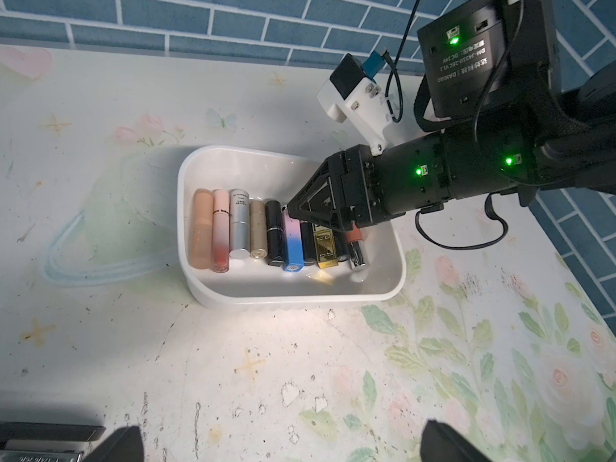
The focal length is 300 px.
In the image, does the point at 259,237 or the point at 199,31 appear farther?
the point at 199,31

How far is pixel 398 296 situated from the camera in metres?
0.41

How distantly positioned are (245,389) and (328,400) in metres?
0.09

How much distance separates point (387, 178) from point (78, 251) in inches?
11.54

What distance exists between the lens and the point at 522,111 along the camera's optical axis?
0.699ft

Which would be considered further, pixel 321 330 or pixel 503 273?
pixel 503 273

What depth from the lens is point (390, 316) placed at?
15.26 inches

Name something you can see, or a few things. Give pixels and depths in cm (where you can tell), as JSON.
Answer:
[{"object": "storage box", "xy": [293, 297]}, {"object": "floral bench", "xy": [1, 297], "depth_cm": 22.7}, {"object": "black-and-gold lipstick", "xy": [325, 250], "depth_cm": 34.6}, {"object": "black stapler", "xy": [1, 455], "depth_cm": 16.9}]

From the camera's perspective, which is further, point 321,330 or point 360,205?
point 321,330

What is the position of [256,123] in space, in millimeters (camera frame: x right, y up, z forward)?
(-78, 144, 449)

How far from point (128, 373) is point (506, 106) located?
34.5 cm

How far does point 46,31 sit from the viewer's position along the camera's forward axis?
37.8cm

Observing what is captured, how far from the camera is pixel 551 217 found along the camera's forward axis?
0.66 metres

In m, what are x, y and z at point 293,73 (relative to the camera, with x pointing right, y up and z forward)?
(-0.029, 0.248, 0.539)

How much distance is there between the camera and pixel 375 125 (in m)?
0.29

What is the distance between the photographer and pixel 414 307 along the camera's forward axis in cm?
41.2

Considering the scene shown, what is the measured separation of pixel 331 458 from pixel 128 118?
424mm

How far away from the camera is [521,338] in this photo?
0.47 m
